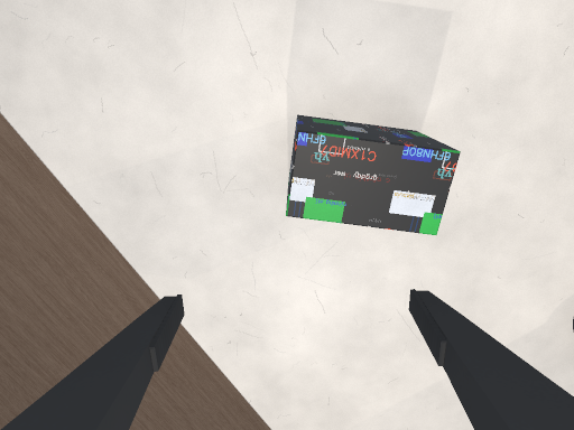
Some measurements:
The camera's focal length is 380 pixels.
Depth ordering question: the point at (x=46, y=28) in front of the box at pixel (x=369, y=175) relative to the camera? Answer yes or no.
no
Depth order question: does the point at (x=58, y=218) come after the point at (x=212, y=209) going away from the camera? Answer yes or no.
yes
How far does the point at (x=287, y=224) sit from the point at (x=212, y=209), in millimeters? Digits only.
56
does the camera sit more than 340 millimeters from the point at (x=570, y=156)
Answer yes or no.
no
